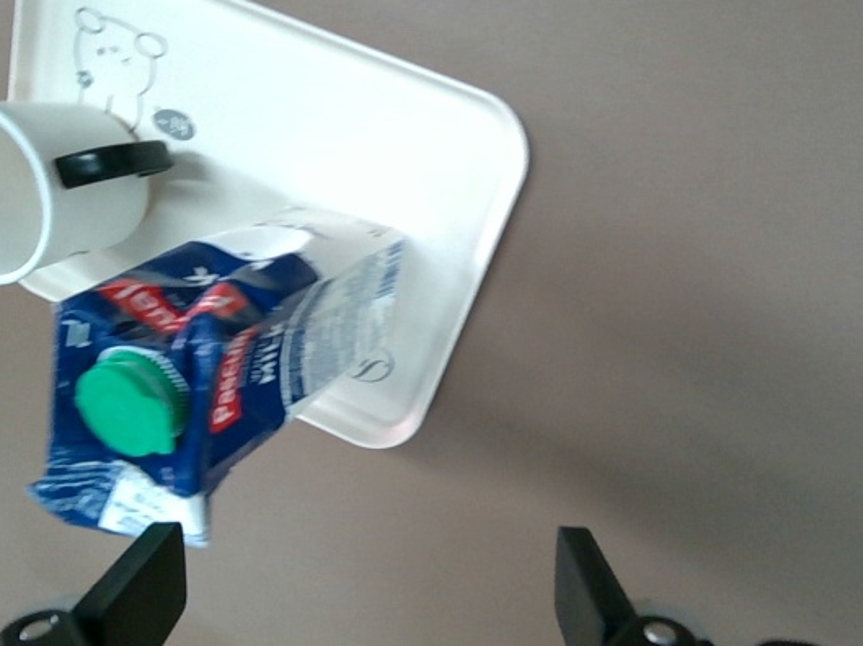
Was the camera aimed too far right to have the cup at [10, 186] centred? Answer: yes
Placing a thin print of this photo face up on a lightbox and looking down, which side would the green cap at [129, 400] appear on: left or right? Answer: left
If the cup at [10, 186] and the green cap at [129, 400] were lined up directly in front of the lens without changing how far each is from it, which would be at least partly hidden, the green cap at [129, 400] or the cup at [10, 186]? Answer: the cup
Relative to the green cap at [129, 400], does the cup at [10, 186] belong to the foreground or the background of the shot? Answer: the background
